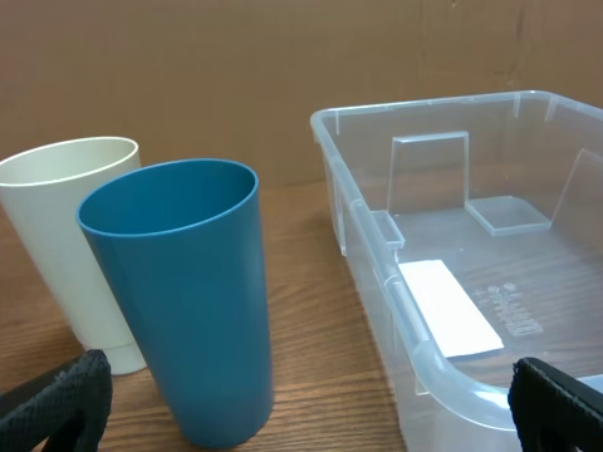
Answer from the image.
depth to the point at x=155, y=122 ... 56.8 centimeters
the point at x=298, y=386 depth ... 29.9 centimeters
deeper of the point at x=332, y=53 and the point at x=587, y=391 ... the point at x=332, y=53
